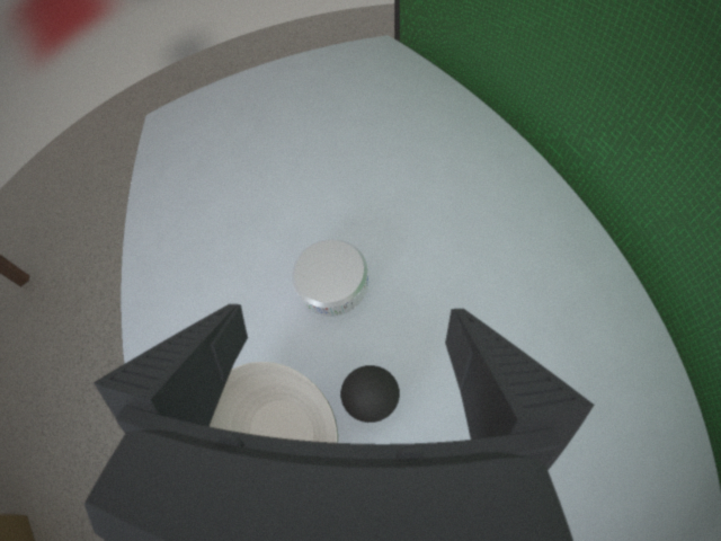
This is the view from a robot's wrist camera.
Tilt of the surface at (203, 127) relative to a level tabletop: 0 degrees
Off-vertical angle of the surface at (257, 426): 89 degrees
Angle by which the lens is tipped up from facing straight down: 28 degrees
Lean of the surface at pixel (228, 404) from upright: 30 degrees
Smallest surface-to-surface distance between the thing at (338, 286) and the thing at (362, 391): 0.068 metres
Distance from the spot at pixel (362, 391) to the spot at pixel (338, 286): 0.116 metres
